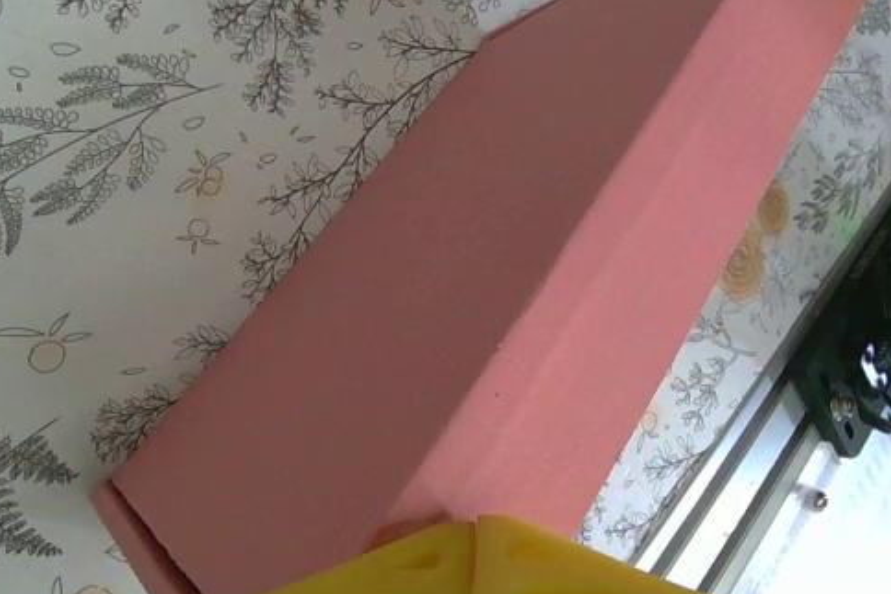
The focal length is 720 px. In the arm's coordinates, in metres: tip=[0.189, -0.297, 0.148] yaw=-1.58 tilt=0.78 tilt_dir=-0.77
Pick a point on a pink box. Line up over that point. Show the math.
Pink box: at (461, 354)
Where the gripper would land: (204, 448)
Gap right in the picture ≈ 0.007 m
Gap up in the picture ≈ 0.026 m
Picture right, in the arm's axes = (cos(yaw), sin(yaw)) = (cos(-1.58), sin(-1.58)) = (-0.009, -1.000)
Picture up, in the arm's axes = (-sin(yaw), cos(yaw)) = (1.000, -0.009)
Move = gap right × picture right + gap up × picture up = 0.007 × (-0.009, -1.000) + 0.026 × (1.000, -0.009) = (0.026, -0.007) m
Goal = tip + move = (0.189, -0.297) + (0.026, -0.007) = (0.215, -0.304) m
Length of the move = √(0.026² + (-0.007)²) = 0.027 m
Lined up before moving (within 0.02 m)? 0.027 ≥ 0.02, so no
